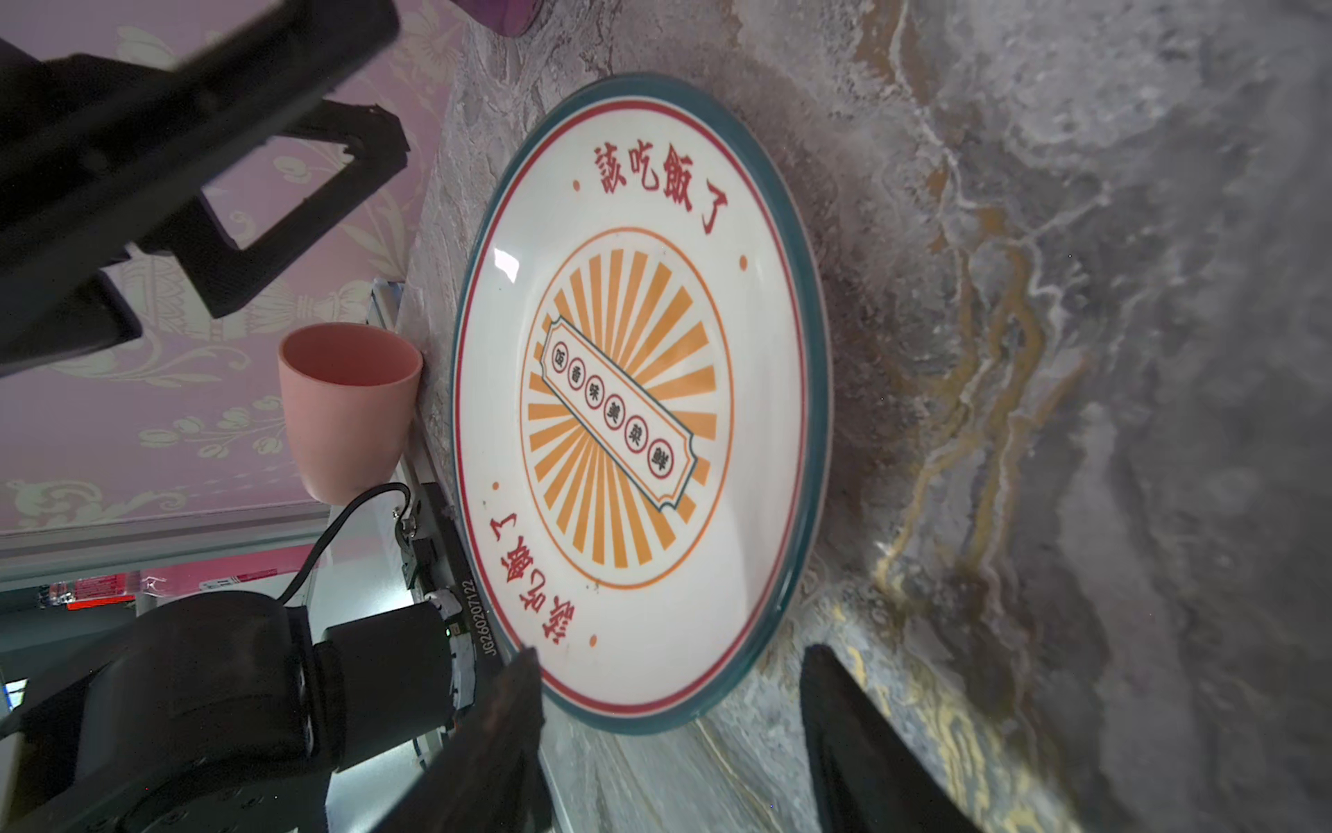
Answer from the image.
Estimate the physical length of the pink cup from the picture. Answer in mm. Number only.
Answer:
117
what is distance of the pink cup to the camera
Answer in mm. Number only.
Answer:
285
